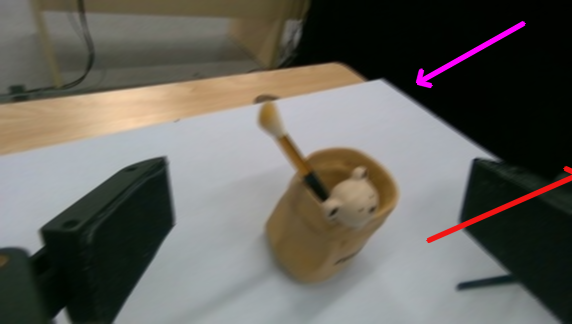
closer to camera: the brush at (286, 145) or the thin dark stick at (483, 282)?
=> The brush.
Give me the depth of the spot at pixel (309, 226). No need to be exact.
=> Roughly 0.19 meters.
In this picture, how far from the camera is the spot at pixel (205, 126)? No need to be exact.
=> Roughly 0.32 meters.
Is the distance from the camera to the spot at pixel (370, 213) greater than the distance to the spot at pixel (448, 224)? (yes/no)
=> No.
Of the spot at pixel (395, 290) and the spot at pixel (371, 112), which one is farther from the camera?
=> The spot at pixel (371, 112).
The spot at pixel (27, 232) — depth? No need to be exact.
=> Roughly 0.20 meters.
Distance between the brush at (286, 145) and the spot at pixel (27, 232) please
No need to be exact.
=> Roughly 0.19 meters.
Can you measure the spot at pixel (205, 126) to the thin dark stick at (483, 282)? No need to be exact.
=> Roughly 0.31 meters.
